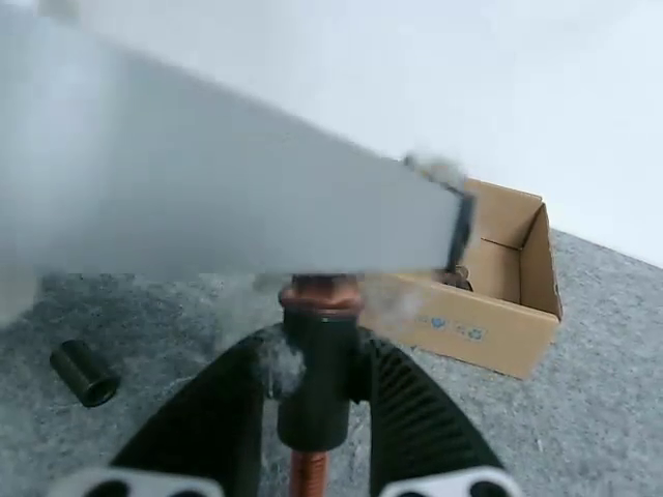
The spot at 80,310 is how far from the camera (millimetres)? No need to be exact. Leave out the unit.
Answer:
271
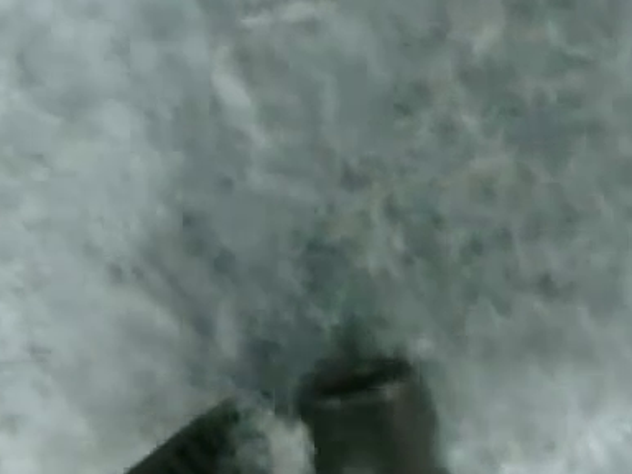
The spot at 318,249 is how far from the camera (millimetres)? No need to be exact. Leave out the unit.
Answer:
120
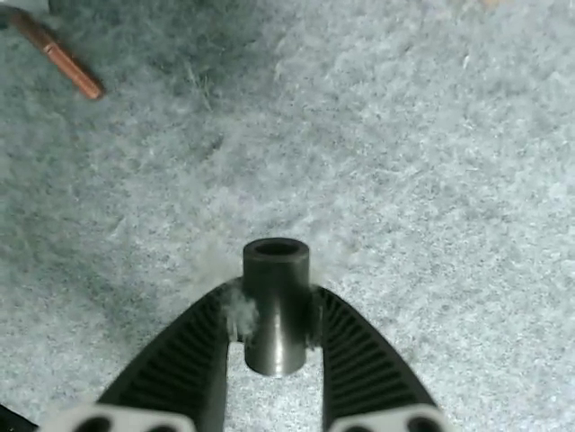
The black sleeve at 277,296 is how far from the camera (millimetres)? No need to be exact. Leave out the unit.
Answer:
102
